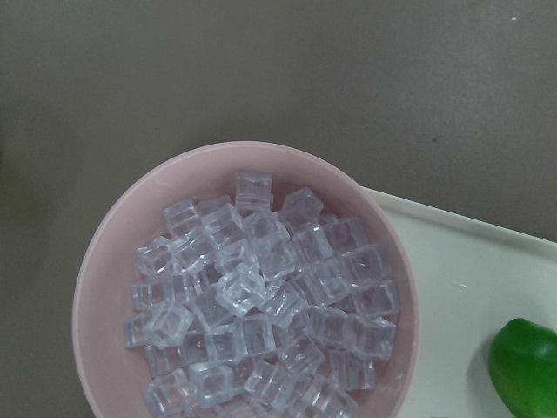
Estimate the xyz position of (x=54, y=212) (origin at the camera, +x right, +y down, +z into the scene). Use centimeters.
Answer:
(-20.5, 0.4, 36.7)

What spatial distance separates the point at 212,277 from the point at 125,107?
0.648ft

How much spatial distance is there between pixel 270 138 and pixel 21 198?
0.785ft

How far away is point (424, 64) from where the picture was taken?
0.339 metres

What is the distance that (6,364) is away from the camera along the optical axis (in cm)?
35.0

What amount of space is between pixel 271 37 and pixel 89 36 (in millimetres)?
180

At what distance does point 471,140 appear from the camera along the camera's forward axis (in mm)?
324

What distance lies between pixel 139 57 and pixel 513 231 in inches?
14.02

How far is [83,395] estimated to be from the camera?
335 millimetres

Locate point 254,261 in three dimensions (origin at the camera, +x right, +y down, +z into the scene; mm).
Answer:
(-16, 35, 262)

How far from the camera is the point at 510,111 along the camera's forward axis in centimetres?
32.3

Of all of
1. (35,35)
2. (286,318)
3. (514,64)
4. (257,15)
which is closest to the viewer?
(286,318)

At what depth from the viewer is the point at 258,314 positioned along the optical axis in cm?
26.1

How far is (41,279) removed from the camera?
0.358 m

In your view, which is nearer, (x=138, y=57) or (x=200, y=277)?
(x=200, y=277)

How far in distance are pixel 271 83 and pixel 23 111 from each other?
9.62 inches

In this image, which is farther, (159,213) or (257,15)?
(257,15)

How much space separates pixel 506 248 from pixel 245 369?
0.695 feet

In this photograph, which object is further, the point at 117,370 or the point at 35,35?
the point at 35,35

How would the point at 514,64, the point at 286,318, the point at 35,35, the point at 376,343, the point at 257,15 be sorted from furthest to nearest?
1. the point at 35,35
2. the point at 257,15
3. the point at 514,64
4. the point at 286,318
5. the point at 376,343

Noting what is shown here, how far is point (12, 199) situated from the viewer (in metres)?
0.375

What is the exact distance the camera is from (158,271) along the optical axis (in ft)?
0.921

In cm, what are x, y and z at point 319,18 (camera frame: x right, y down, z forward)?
(3.6, -16.9, 35.9)
